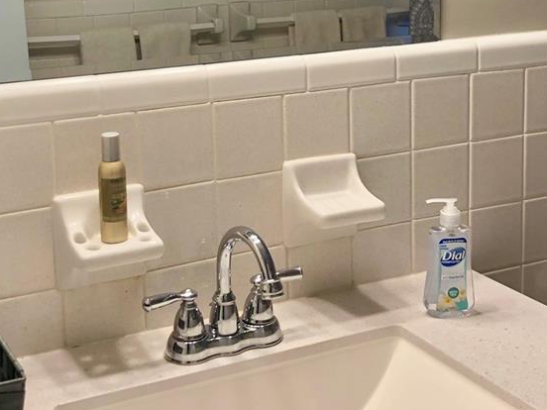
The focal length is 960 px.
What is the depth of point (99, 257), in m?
1.17
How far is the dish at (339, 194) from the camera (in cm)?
135.3
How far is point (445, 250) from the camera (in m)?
1.31
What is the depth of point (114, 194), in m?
1.20
